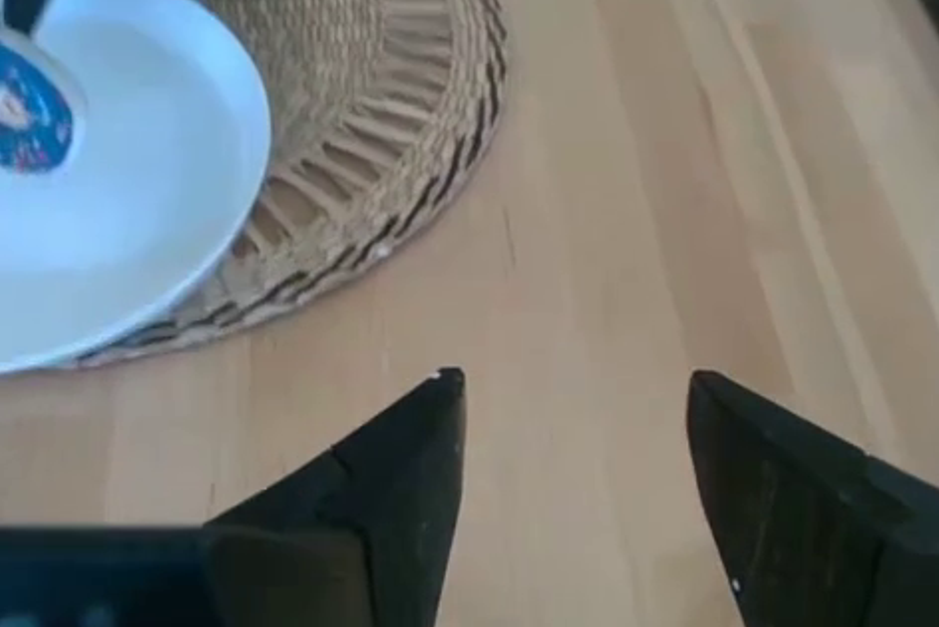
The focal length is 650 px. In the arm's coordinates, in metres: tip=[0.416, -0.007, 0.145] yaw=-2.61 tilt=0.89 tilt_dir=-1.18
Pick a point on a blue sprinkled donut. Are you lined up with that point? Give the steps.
Blue sprinkled donut: at (6, 108)
Spot straight below the gripper: (481, 555)
Gap right in the image: about -0.172 m
Gap up in the image: about 0.124 m
Image right, in the arm's axes = (cos(yaw), sin(yaw)) = (cos(-2.61), sin(-2.61)) = (-0.862, -0.507)
Image up, in the arm's axes = (-sin(yaw), cos(yaw)) = (0.507, -0.862)
Move = gap right * image right + gap up * image up = -0.172 * (-0.862, -0.507) + 0.124 * (0.507, -0.862) = (0.211, -0.020) m
Goal = tip + move = (0.416, -0.007) + (0.211, -0.020) = (0.627, -0.027) m
Length of the move = sqrt(0.211^2 + (-0.020)^2) = 0.212 m
Lined up (within 0.02 m)? 0.212 >= 0.02, so no
